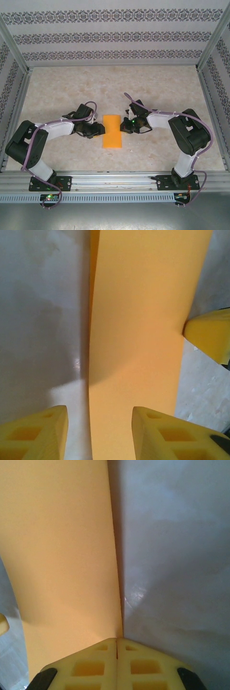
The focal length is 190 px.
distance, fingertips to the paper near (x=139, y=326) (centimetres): 6
